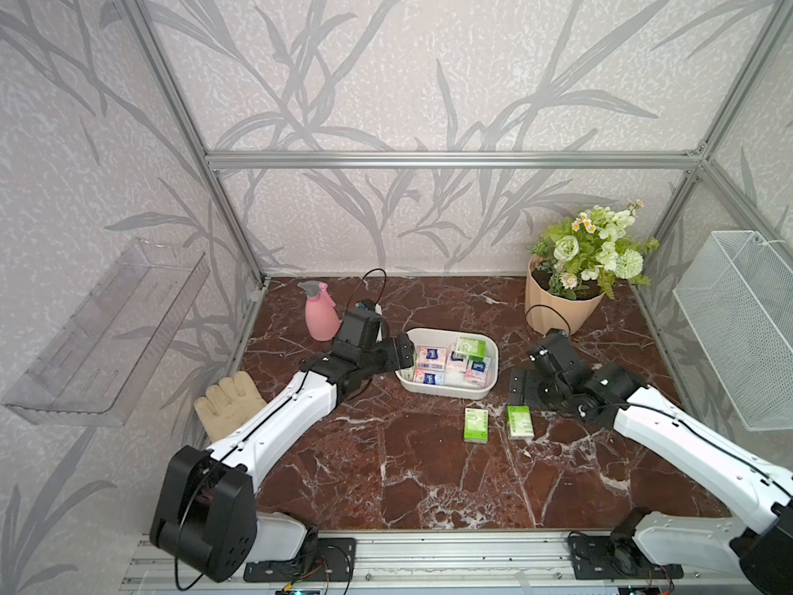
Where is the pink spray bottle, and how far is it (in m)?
(322, 322), 1.047 m
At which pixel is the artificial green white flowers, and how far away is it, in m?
(577, 250), 0.897 m
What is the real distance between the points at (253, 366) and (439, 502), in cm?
57.8
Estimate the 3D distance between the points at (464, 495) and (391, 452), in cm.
18.3
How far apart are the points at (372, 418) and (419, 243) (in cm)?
52.7
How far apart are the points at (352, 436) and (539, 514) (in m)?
0.43
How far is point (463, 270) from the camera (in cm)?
126.4
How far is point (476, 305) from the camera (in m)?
1.17
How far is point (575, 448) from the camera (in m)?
0.89
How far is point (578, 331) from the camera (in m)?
1.09
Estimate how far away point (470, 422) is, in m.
0.90
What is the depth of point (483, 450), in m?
0.89
